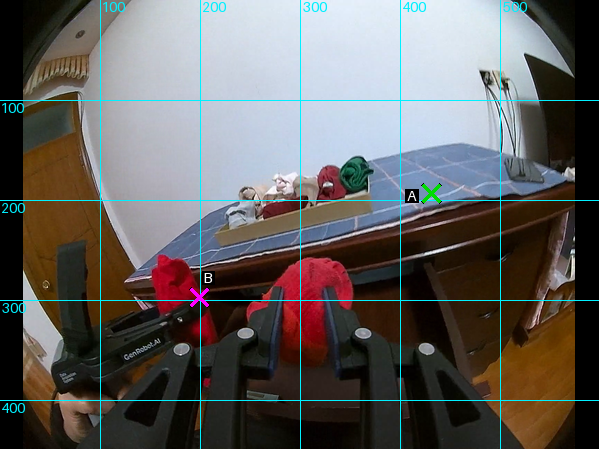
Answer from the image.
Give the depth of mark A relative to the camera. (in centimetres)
28.8
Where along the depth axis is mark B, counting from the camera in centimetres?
19.4
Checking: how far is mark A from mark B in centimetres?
34.9
